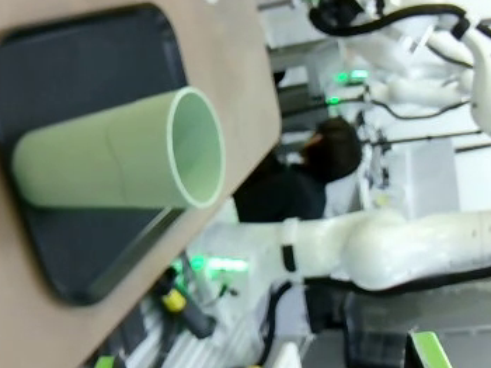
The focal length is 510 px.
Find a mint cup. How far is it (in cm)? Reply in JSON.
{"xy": [146, 153], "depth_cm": 33.2}
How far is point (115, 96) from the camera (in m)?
0.542
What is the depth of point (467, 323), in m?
3.623
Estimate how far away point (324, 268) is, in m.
0.936
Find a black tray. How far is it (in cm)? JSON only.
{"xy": [52, 72], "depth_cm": 45.3}
